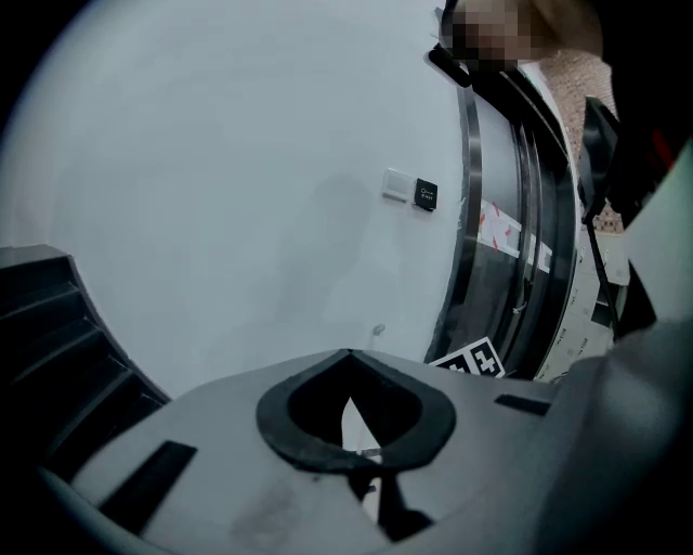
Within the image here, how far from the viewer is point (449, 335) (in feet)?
1.77

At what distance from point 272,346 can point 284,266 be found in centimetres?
25.3

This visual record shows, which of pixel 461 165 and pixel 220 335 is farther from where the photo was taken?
pixel 461 165

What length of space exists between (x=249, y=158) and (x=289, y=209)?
0.19 meters

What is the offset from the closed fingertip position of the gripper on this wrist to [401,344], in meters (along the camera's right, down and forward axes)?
(0.186, 0.194, 0.439)

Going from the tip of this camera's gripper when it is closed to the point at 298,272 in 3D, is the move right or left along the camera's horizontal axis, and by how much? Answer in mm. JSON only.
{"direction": "left", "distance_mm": 142}

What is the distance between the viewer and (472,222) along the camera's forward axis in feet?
1.58

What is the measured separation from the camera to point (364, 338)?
0.51 m

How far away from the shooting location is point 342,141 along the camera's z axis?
1.304ft

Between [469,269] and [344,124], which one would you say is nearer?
[344,124]

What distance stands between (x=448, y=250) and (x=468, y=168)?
323 millimetres

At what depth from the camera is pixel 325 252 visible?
0.45 meters

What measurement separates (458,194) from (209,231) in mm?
818

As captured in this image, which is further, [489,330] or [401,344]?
[489,330]

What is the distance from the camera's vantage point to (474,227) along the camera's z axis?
486 mm

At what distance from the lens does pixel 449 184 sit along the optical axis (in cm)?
48.4

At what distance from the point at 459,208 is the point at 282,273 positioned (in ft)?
2.09

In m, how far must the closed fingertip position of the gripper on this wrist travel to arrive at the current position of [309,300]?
0.37

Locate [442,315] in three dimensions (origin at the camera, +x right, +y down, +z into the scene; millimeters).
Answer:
(348, 148, 542)

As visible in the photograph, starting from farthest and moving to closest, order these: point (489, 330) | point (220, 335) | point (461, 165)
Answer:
point (489, 330)
point (461, 165)
point (220, 335)

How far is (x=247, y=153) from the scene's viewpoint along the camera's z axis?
0.35m

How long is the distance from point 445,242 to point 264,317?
634 millimetres

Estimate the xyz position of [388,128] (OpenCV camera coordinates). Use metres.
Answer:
(0.131, -0.470, 0.411)

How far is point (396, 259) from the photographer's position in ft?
1.61

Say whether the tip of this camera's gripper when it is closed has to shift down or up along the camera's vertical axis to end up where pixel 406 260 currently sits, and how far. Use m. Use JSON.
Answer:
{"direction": "up", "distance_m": 0.101}

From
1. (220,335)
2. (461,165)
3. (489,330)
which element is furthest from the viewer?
(489,330)

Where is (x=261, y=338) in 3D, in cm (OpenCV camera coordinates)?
(-26.0, 19.2, 44.6)
